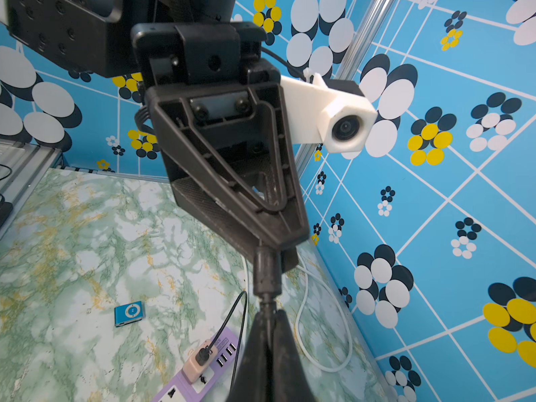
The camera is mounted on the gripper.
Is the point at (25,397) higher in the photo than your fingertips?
no
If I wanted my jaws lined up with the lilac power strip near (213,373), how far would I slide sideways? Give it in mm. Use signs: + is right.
-79
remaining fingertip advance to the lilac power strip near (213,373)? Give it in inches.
5.7
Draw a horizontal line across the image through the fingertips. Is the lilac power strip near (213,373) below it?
yes
